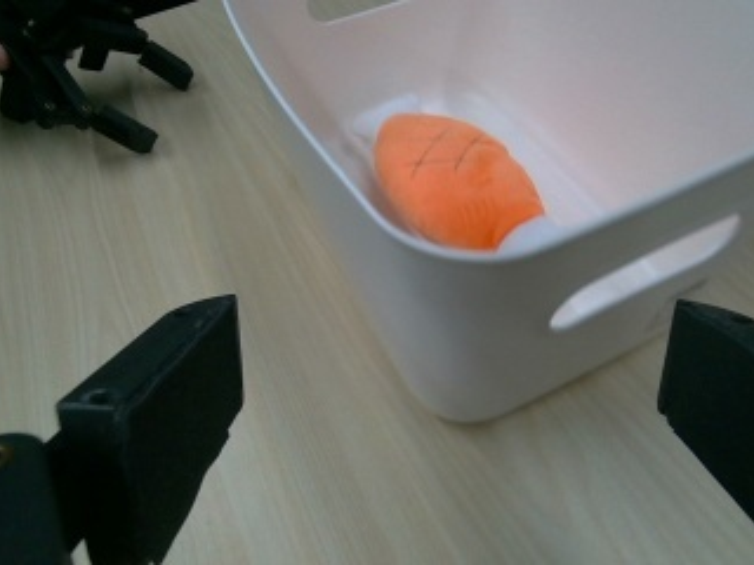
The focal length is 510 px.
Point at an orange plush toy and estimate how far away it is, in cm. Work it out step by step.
Pixel: (453, 182)
Endpoints: (401, 213), (499, 143)
Size in pixels = sqrt((499 - 401)^2 + (213 - 143)^2) = 120 px
Real size ≈ 6.9 cm
Depth = focal length * real size / size in pixels = 510 * 6.9 / 120 = 29.3 cm
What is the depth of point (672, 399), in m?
0.092
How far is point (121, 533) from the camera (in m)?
0.062
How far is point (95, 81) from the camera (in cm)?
45.6
